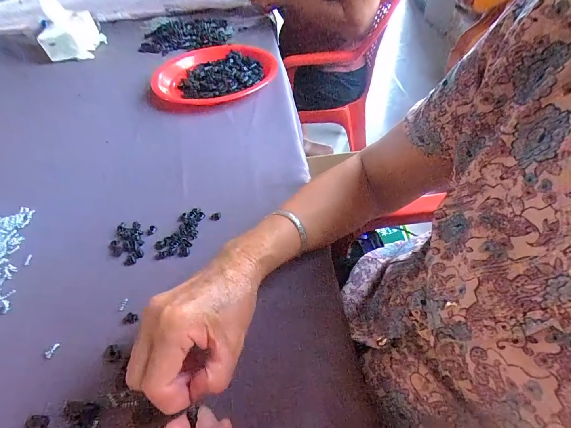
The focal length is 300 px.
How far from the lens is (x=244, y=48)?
69.5 centimetres

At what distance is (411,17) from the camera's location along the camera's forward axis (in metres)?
2.065

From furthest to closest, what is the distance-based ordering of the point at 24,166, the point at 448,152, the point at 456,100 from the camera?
the point at 24,166 → the point at 448,152 → the point at 456,100

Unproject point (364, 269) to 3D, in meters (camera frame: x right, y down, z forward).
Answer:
(0.106, 0.074, 0.408)

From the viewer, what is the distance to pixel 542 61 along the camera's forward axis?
0.192 metres

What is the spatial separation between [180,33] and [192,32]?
0.125 feet

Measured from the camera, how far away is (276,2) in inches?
32.80

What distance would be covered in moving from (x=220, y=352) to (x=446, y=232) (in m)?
0.204

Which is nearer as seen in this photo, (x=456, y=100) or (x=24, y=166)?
(x=456, y=100)

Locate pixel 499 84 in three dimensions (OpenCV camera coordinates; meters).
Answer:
(0.149, -0.090, 0.213)

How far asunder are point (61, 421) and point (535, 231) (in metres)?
0.392

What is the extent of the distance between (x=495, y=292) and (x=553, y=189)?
72 mm

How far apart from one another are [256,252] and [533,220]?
0.203 metres

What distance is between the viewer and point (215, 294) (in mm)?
234

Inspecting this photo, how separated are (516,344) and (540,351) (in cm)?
1.1

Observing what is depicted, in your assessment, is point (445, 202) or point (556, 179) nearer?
point (556, 179)

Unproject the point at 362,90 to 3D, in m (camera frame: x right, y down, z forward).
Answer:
(0.234, -0.376, 0.928)

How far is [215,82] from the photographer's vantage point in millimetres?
620

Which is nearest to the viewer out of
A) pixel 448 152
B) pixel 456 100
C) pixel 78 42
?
pixel 456 100

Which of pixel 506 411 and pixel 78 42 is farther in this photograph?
pixel 78 42

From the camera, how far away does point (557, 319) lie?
0.170 m

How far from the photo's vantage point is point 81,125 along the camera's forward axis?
61.0 cm

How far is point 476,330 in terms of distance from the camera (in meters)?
0.192
